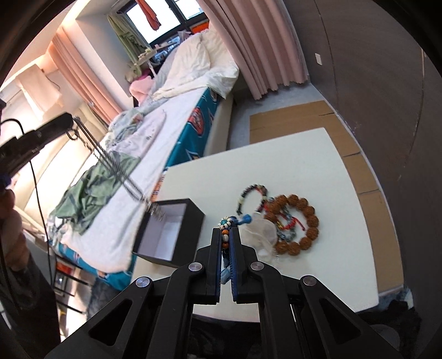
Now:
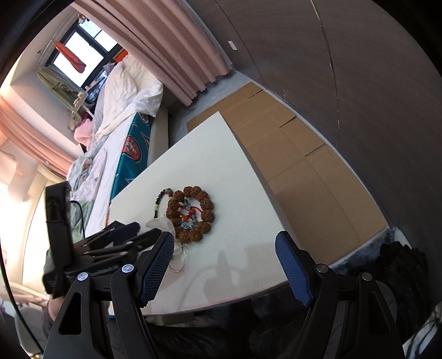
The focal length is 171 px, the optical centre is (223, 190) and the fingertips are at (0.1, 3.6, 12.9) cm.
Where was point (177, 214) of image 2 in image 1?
[275, 220]
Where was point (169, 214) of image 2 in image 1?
[269, 217]
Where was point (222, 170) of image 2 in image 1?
[328, 191]
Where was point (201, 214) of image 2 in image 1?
[306, 230]
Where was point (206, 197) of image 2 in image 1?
[314, 213]
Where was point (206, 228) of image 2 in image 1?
[307, 246]
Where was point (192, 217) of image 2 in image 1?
[292, 228]
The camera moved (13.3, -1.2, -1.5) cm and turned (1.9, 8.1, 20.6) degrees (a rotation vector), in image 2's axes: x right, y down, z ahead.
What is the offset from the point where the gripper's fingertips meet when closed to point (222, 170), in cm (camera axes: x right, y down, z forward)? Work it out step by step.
Same point in image 1: (328, 191)
Lens distortion: too large to triangulate
Depth ≈ 27.8 cm
Right of the camera = (x − centre x) × depth ÷ focal length = (222 − 223) × 27.8 ÷ 171 = -0.2 cm
Down from the camera = (y − centre y) × depth ÷ focal length = (170 − 190) × 27.8 ÷ 171 = -3.3 cm
From the fingertips = (right, down, depth) − fingertips = (-0.2, -3.3, 27.8) − (0.1, 3.6, 12.9) = (-0.3, -6.9, 14.9) cm
If I closed now, would that point be between the fingertips? no
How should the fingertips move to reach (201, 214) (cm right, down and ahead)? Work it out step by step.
Same point in image 1: (306, 230)
Lens distortion: too large to triangulate
Depth ≈ 24.5 cm
Right of the camera ≈ -3.1 cm
Down from the camera ≈ 3.6 cm
From the fingertips = (right, down, depth) − fingertips = (-3.1, 3.6, 24.5) − (0.1, 3.6, 12.9) = (-3.2, 0.0, 11.6) cm
If I closed now, would that point be between the fingertips? no
